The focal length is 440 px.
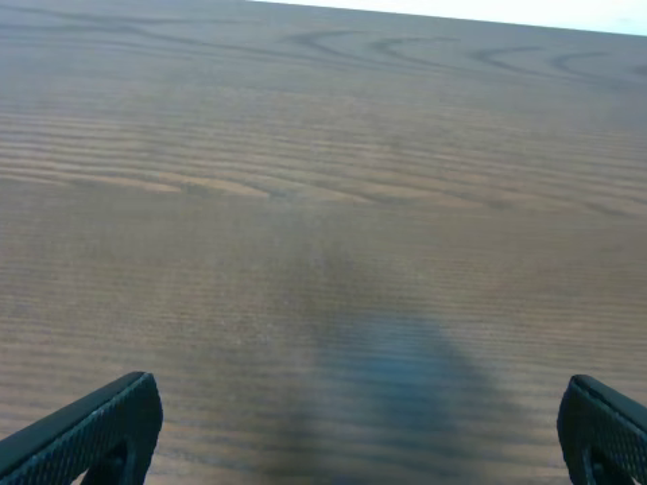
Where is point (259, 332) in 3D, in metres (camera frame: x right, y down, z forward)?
(-0.035, 0.050, 0.246)

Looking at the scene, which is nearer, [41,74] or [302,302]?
[302,302]

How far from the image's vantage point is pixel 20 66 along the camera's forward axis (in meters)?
0.417

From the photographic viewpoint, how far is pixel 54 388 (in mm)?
223

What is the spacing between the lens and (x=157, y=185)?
12.61 inches

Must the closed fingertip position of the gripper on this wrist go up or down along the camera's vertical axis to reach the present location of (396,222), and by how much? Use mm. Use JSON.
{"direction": "up", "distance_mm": 48}

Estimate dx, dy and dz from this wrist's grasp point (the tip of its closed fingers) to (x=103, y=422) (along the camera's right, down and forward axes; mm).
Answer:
(-45, -3, -16)

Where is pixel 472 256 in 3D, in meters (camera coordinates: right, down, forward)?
(0.099, 0.009, 0.285)

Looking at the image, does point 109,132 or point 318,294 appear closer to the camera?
point 318,294

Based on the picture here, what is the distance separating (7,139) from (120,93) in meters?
0.094

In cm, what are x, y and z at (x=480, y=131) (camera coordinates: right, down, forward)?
(14.0, -9.9, 38.0)

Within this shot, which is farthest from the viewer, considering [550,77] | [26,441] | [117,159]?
[550,77]

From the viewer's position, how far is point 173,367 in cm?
23.1

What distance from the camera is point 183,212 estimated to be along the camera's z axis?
0.998 ft

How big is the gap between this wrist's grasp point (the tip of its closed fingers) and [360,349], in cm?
14.8

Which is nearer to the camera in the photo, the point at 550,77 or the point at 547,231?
the point at 547,231

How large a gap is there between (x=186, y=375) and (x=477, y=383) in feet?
0.500

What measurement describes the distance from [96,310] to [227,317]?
0.072 meters

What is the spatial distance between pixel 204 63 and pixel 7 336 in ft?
0.986

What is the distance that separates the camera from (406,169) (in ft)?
1.123

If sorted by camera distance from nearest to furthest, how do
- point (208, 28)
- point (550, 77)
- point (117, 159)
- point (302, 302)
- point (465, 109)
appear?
point (302, 302)
point (117, 159)
point (465, 109)
point (550, 77)
point (208, 28)

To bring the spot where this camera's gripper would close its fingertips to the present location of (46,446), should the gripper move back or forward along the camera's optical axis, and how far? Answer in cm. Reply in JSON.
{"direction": "back", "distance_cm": 2.9}

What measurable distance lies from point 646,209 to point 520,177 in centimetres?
9.9

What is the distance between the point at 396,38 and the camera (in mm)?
493

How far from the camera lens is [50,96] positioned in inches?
15.29

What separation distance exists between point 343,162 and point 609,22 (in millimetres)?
473

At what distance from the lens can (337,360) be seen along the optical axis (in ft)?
0.773
